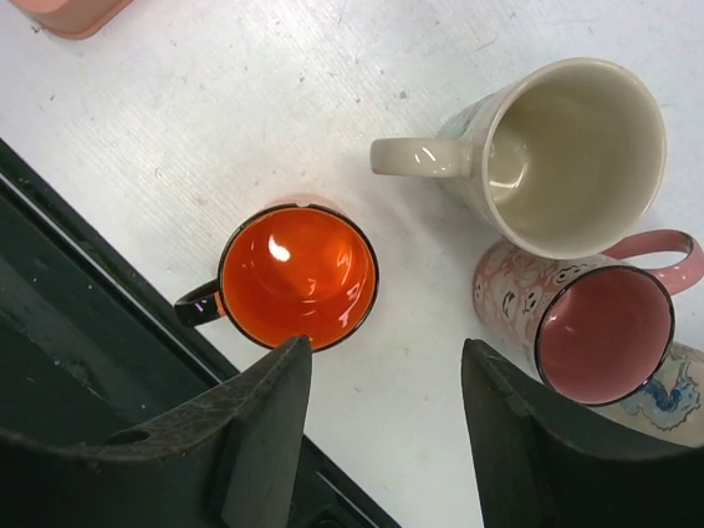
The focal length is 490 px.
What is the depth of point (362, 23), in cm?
32.0
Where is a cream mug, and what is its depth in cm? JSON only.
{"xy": [700, 400], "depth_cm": 30.0}
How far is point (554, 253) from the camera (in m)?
0.234
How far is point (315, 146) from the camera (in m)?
0.336
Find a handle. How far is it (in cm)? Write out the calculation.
Location: (413, 157)
Edge pixels: (371, 158), (472, 158)
Apparent size = 472 - 371 = 101 px
Real size ≈ 5.0 cm
Depth = focal length · real size / apparent size = 490 · 5.0 / 101 = 24.3 cm
